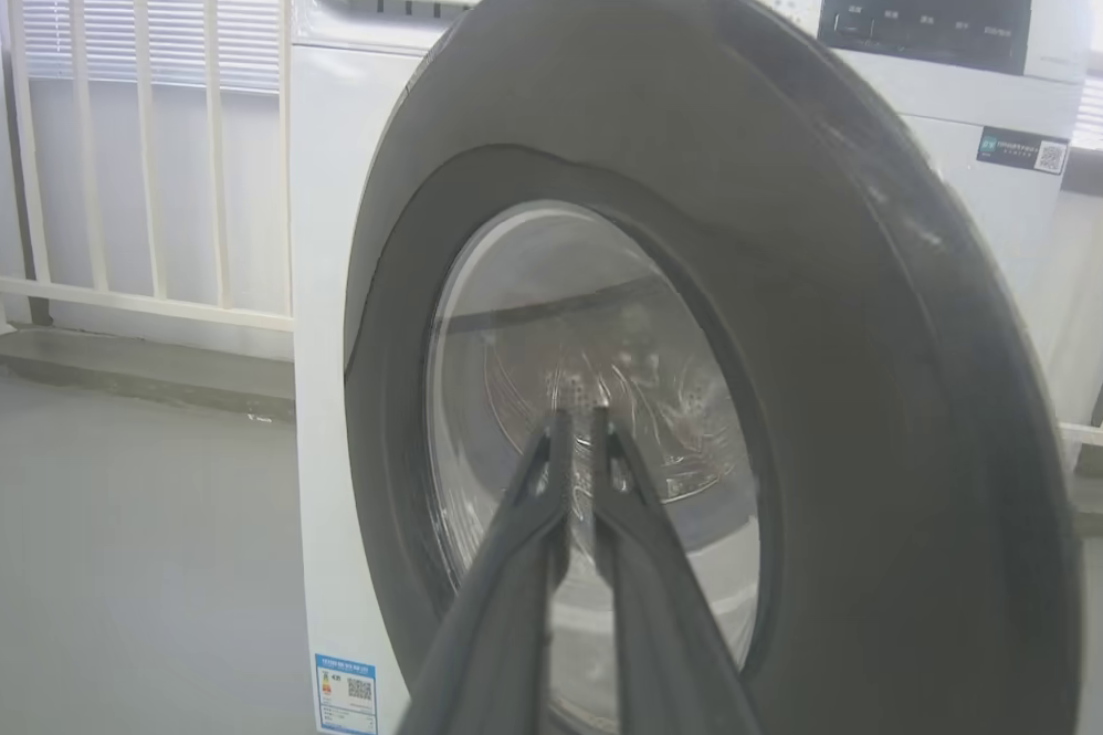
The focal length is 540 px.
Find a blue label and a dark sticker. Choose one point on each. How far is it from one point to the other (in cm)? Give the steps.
Blue label: at (344, 694), depth ≈ 57.2 cm
Dark sticker: at (1021, 149), depth ≈ 38.4 cm
Offset in the image plane ≈ 77.2 cm
Depth offset = 57.2 - 38.4 = 18.8 cm
Straight-line distance = sqrt(offset in the image plane^2 + depth offset^2) = sqrt(77.2^2 + 18.8^2) = 79.5 cm
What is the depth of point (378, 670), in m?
0.56
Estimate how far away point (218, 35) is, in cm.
121.1
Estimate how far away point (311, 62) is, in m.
0.41
